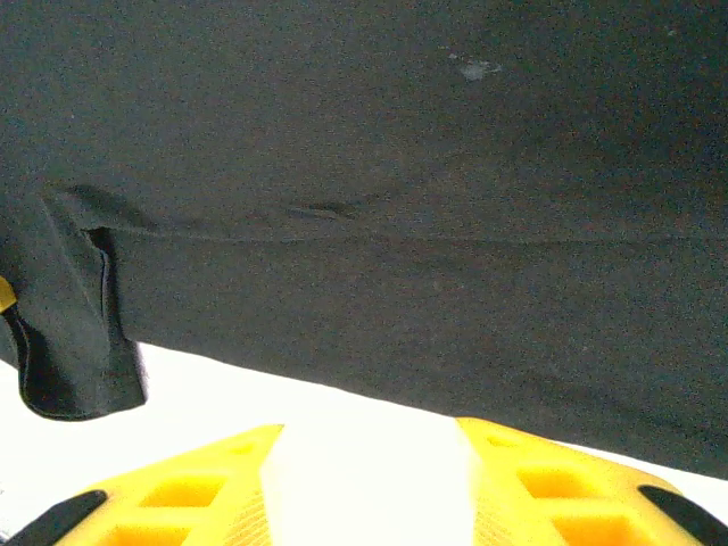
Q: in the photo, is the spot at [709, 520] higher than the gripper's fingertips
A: No.
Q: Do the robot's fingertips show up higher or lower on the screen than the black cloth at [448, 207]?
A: In the image, the robot's fingertips appear lower than the black cloth at [448, 207].
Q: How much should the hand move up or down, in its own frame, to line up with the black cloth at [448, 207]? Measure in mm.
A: The gripper should go 21 millimeters up.
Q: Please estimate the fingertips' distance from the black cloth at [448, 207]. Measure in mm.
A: It measures 105 millimeters.
